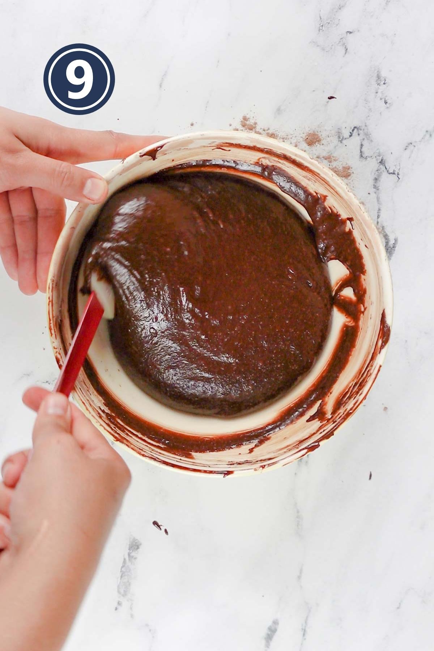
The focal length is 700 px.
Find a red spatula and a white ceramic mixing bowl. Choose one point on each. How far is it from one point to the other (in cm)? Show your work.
Red spatula: pixel (86, 332), depth ≈ 46.6 cm
White ceramic mixing bowl: pixel (266, 415), depth ≈ 52.0 cm
Difference across the image ≈ 13.8 cm
Depth difference = 52.0 - 46.6 = 5.4 cm
Distance = √(difference across the image² + depth difference²) = √(13.8² + 5.4²) = 14.8 cm
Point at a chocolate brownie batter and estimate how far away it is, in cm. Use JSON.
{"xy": [209, 290], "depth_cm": 47.2}
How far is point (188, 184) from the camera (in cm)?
49.2
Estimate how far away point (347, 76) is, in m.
0.551
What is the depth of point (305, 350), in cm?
50.0
